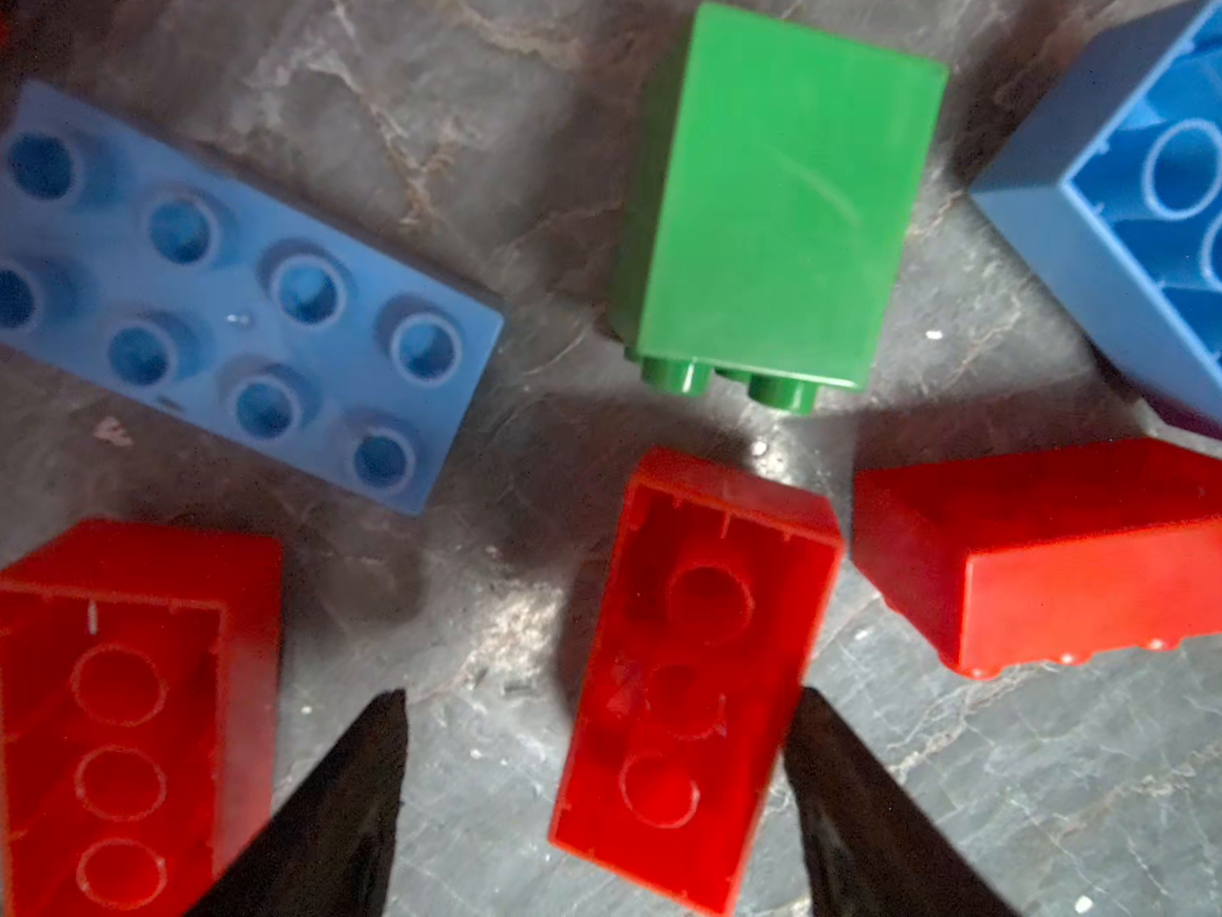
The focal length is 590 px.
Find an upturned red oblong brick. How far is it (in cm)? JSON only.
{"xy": [691, 686], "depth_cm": 9.2}
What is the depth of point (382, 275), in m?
0.081
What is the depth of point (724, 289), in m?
0.074
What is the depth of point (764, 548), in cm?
8.8
